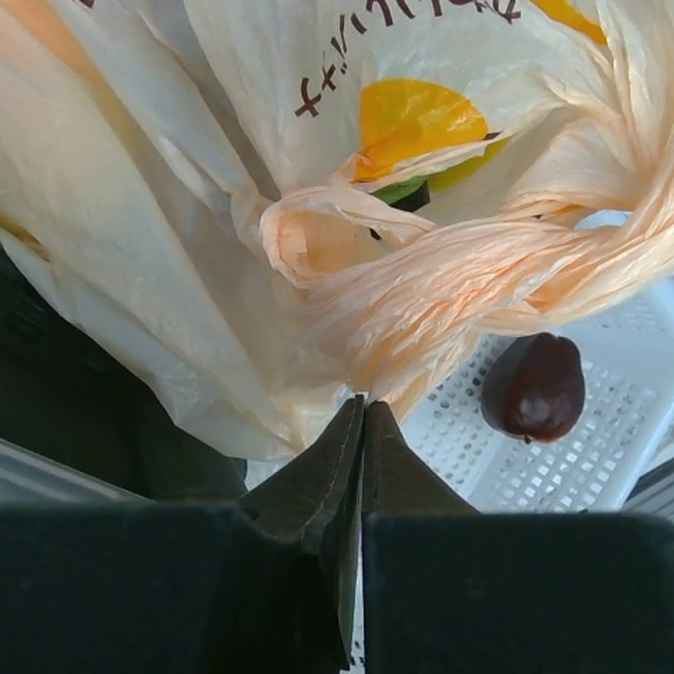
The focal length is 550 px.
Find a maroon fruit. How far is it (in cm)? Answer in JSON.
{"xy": [534, 386], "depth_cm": 38.6}
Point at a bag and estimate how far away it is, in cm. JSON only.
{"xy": [546, 115], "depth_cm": 15.5}
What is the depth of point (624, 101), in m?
0.14
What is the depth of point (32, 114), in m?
0.17
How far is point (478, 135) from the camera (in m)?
0.15
